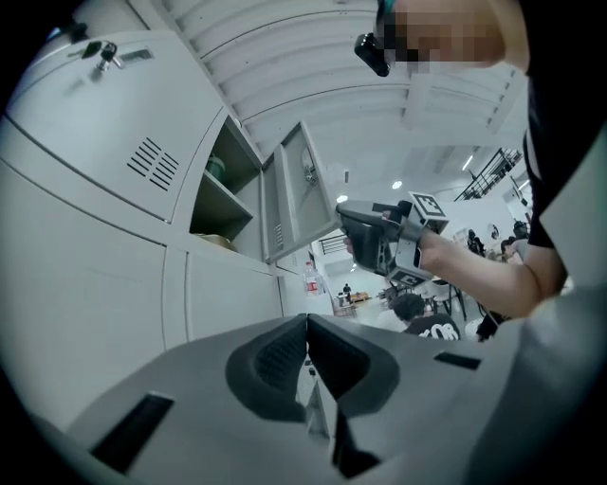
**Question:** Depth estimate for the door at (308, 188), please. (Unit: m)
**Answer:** 0.322 meters.

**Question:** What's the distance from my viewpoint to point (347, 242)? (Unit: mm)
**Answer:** 267 millimeters.

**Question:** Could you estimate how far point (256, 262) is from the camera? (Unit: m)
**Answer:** 0.334 meters.

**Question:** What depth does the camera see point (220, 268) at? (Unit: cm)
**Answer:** 21.3 centimeters.

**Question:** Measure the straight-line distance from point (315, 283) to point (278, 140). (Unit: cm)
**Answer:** 159.4 centimeters.

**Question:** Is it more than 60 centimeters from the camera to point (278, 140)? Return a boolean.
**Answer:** True

